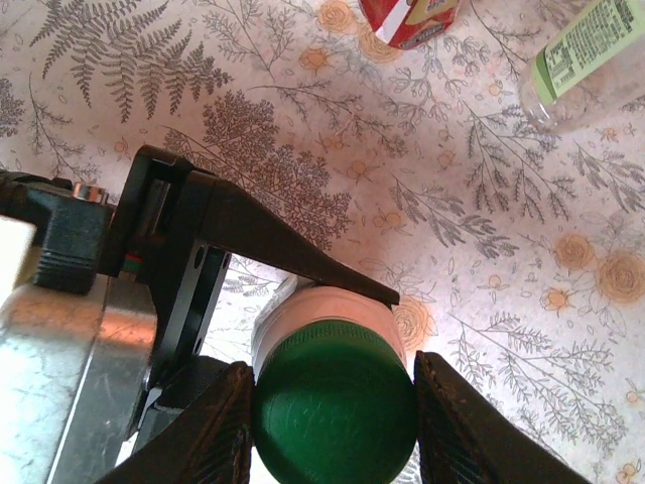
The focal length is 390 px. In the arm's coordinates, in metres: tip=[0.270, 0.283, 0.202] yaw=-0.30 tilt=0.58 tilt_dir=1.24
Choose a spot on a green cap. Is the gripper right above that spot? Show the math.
Green cap: at (335, 398)
Spot straight below the gripper: (332, 377)
Gap right in the picture ≈ 0.001 m
Gap up in the picture ≈ -0.003 m
Picture right, in the arm's axes = (cos(yaw), sin(yaw)) = (cos(-0.30), sin(-0.30)) = (0.955, -0.296)
Picture up, in the arm's axes = (-sin(yaw), cos(yaw)) = (0.296, 0.955)
Move = gap right * picture right + gap up * picture up = 0.001 * (0.955, -0.296) + (-0.003) * (0.296, 0.955) = (0.000, -0.003) m
Goal = tip + move = (0.270, 0.283) + (0.000, -0.003) = (0.270, 0.280) m
Length of the move = sqrt(0.000^2 + (-0.003)^2) = 0.003 m
Lined up (within 0.02 m)? 0.003 < 0.02, so yes
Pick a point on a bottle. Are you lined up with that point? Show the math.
Bottle: at (588, 73)
Spot straight below the gripper: (332, 377)
Gap right in the picture ≈ 0.156 m
Gap up in the picture ≈ 0.145 m
Picture right, in the arm's axes = (cos(yaw), sin(yaw)) = (cos(-0.30), sin(-0.30)) = (0.955, -0.296)
Picture up, in the arm's axes = (-sin(yaw), cos(yaw)) = (0.296, 0.955)
Move = gap right * picture right + gap up * picture up = 0.156 * (0.955, -0.296) + 0.145 * (0.296, 0.955) = (0.192, 0.092) m
Goal = tip + move = (0.270, 0.283) + (0.192, 0.092) = (0.462, 0.375) m
Length of the move = sqrt(0.192^2 + 0.092^2) = 0.213 m
Lined up (within 0.02 m)? 0.213 >= 0.02, so no
